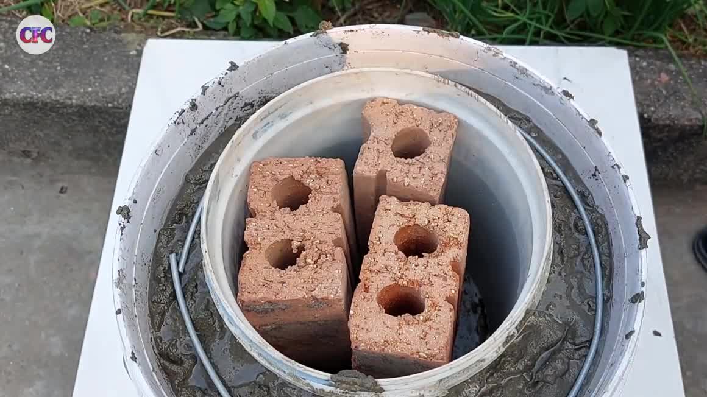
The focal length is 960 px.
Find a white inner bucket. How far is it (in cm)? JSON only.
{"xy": [470, 186], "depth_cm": 62.2}
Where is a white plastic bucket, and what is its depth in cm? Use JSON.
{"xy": [347, 56], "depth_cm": 61.6}
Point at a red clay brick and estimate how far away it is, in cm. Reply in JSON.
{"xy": [298, 260], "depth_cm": 54.3}
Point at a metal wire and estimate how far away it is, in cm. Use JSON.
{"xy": [200, 346], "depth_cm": 55.0}
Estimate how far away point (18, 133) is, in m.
0.882
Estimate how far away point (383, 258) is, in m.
0.539
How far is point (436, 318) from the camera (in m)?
0.523
